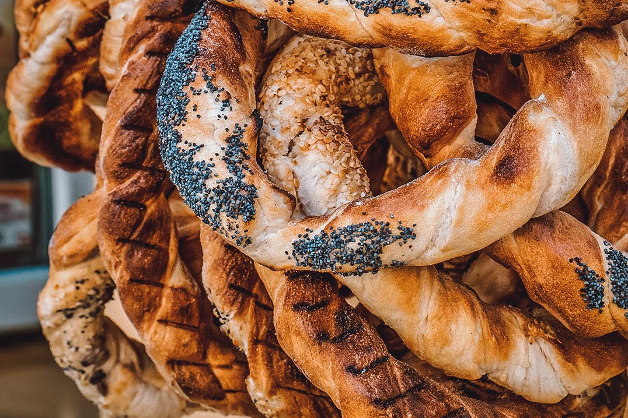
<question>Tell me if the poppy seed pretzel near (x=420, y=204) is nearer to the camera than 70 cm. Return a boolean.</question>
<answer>true</answer>
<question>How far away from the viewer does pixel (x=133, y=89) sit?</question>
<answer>35.9 cm</answer>
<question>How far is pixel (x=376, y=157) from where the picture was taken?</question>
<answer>39.1 cm</answer>
